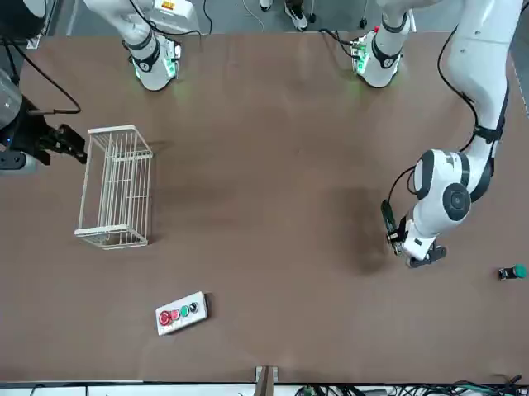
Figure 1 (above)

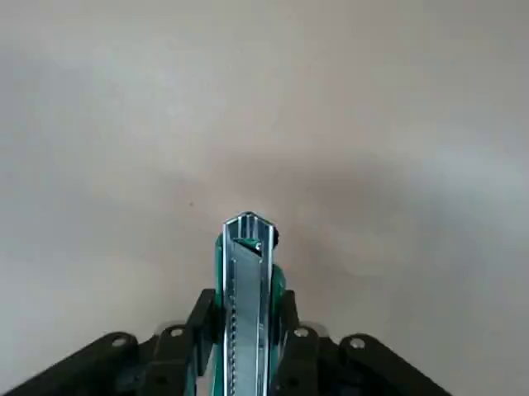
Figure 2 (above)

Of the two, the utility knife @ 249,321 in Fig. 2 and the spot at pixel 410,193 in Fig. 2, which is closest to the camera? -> utility knife @ 249,321 in Fig. 2
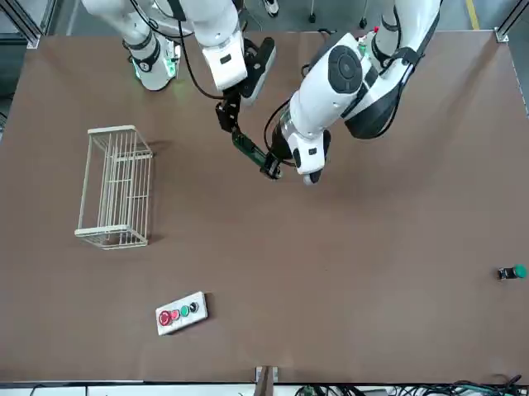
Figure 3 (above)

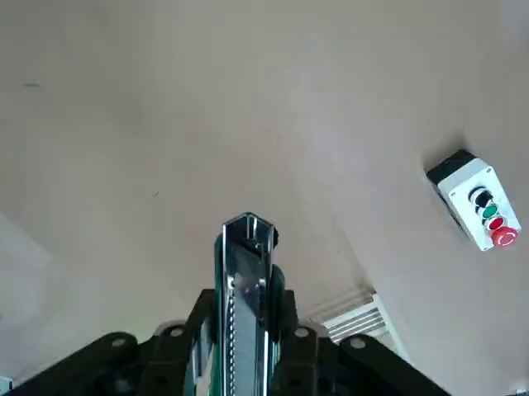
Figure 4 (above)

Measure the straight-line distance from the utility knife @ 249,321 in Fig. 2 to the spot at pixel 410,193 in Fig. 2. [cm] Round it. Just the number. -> 14
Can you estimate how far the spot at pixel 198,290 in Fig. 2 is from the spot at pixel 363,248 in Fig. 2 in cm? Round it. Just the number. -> 12
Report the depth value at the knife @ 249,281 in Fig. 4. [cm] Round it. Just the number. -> 14
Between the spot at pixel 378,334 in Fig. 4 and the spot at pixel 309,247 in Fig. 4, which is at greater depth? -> spot at pixel 378,334 in Fig. 4
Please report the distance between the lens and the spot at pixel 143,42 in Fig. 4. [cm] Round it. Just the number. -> 38
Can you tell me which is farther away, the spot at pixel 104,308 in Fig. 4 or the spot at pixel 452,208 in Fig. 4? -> spot at pixel 104,308 in Fig. 4
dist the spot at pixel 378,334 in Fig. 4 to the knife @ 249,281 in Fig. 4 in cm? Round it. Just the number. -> 73
